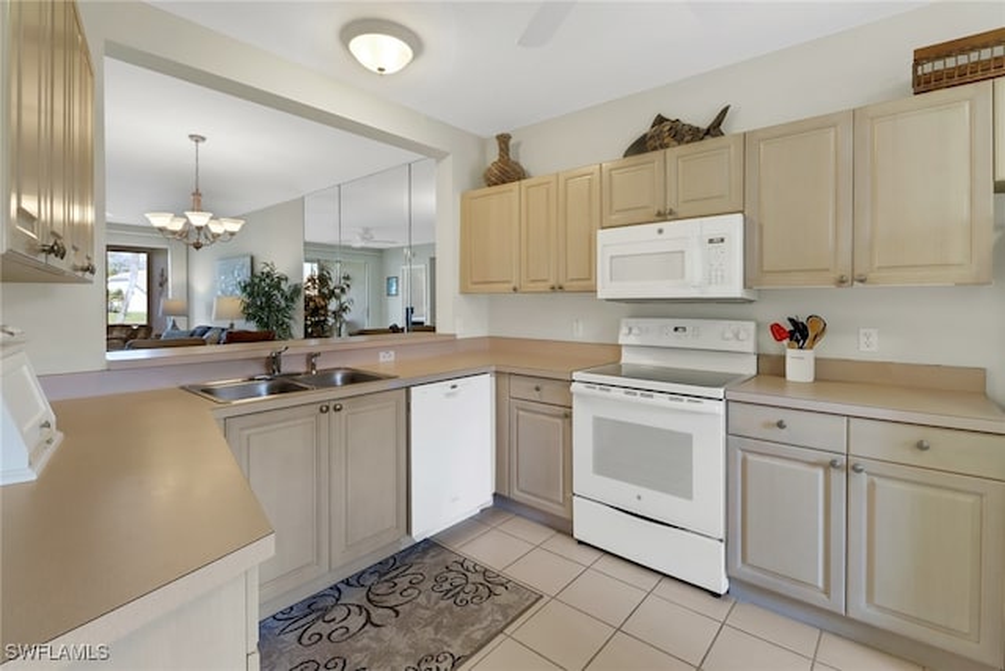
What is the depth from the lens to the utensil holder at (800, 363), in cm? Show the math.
Edges: (800, 348), (800, 382)
Real size across the line of sight ~ 15.6 cm
Size in pixels = 382 - 348 = 34 px
Focal length ~ 460 px
Depth = focal length * real size / size in pixels = 460 * 15.6 / 34 = 211.1 cm
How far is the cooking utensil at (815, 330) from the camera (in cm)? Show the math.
Edges: (814, 314), (812, 348)
Real size across the line of sight ~ 15.8 cm
Size in pixels = sqrt((814 - 812)**2 + (348 - 314)**2) = 34 px
Depth = focal length * real size / size in pixels = 460 * 15.8 / 34 = 213.8 cm
